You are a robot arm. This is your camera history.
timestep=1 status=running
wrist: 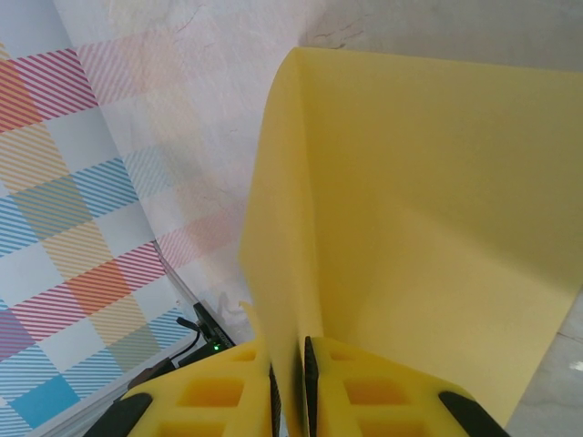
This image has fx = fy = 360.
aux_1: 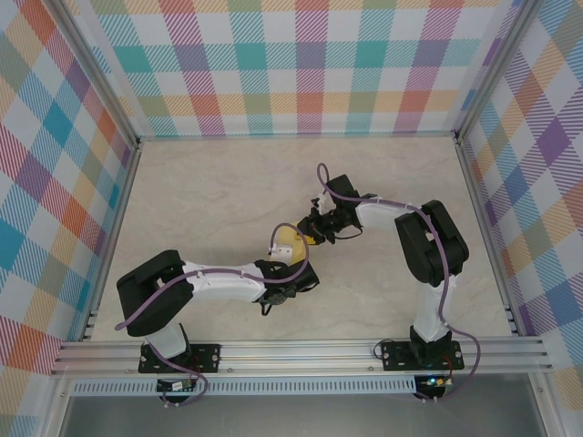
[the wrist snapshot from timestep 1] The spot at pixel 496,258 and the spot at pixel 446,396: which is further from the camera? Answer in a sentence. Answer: I think the spot at pixel 496,258.
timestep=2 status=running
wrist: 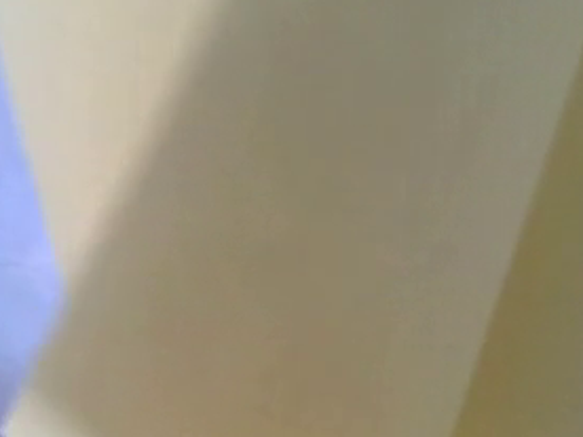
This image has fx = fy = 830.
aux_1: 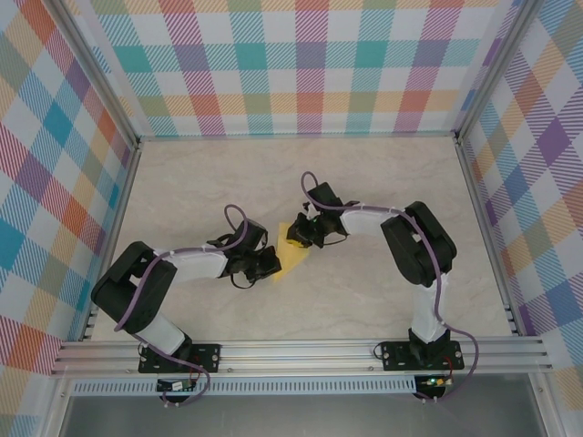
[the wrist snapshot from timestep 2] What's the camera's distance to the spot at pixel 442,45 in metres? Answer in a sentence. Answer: Its depth is about 0.069 m.
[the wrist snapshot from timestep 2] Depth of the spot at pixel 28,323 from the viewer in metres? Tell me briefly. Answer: Estimated at 0.128 m.
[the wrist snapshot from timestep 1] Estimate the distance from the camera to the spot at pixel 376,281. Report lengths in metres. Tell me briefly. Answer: About 0.130 m.
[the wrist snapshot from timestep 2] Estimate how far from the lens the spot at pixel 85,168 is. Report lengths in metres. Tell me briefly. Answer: Depth: 0.102 m.
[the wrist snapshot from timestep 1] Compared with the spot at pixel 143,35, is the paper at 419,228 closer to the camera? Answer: yes
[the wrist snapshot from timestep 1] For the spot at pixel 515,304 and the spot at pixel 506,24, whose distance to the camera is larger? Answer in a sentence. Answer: The spot at pixel 515,304 is the more distant one.
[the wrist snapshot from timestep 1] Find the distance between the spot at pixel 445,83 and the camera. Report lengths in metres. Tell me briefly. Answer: Estimated at 0.083 m.
